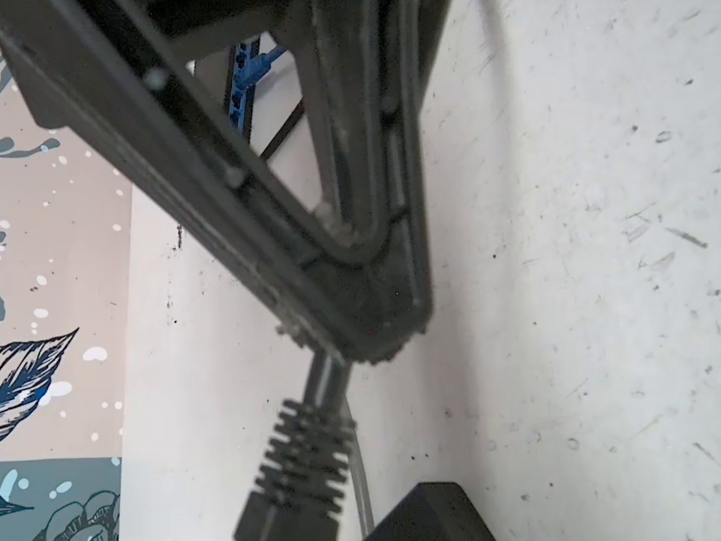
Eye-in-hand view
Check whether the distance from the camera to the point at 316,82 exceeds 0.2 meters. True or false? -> False.
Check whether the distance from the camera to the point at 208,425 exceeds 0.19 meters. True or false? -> True.
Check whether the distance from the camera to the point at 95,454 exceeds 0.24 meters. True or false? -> True.
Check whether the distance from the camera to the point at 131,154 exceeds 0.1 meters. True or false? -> False.
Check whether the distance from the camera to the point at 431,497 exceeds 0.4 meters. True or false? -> False.
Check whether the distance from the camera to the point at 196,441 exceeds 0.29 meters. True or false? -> True.
